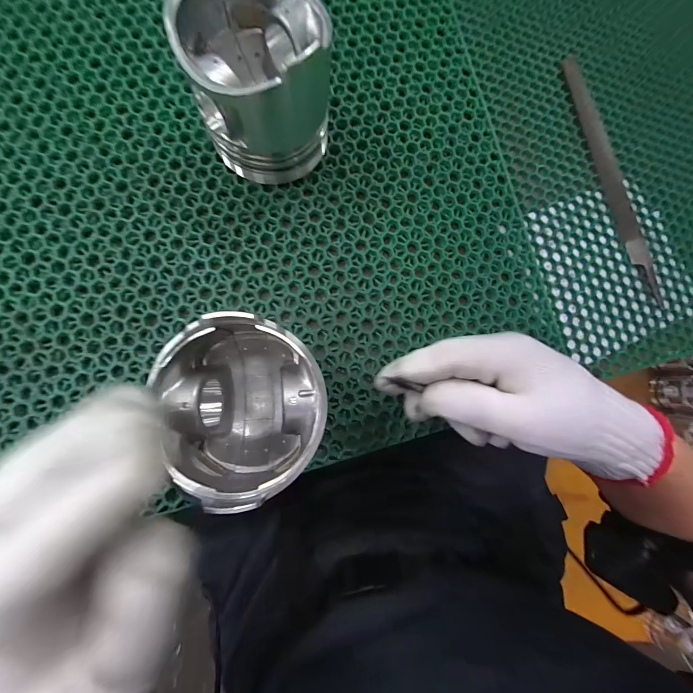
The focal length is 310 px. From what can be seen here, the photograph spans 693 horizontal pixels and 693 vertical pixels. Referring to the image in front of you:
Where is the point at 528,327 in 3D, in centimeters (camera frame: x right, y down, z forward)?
(15.1, -1.6, 25.4)

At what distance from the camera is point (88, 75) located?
0.782ft

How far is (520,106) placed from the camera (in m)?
0.28

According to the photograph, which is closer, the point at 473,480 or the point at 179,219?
the point at 179,219

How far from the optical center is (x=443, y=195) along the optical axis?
10.14 inches

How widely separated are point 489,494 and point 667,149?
15.36 inches

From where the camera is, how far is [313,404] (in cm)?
16.1

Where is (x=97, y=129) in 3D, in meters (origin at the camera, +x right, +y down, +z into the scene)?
(-0.191, -0.166, 0.234)

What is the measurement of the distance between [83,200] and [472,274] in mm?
306

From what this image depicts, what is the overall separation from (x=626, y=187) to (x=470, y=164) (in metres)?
0.15

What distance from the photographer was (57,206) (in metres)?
0.23

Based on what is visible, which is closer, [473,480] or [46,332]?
[46,332]

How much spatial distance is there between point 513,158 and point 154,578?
1.194 ft

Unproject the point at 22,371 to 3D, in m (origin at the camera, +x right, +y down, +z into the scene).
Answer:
(-0.226, 0.018, 0.213)

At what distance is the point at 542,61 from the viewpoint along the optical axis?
287mm

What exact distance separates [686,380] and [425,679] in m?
0.97

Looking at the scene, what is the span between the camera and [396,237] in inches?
9.80

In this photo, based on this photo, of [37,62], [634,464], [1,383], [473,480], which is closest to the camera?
[634,464]

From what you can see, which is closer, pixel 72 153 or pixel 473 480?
pixel 72 153

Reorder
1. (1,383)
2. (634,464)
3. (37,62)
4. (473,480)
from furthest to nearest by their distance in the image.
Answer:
1. (473,480)
2. (37,62)
3. (1,383)
4. (634,464)

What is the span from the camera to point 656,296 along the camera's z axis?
0.895 ft

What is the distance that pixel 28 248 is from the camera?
0.22 metres

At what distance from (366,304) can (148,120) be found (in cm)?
22.2
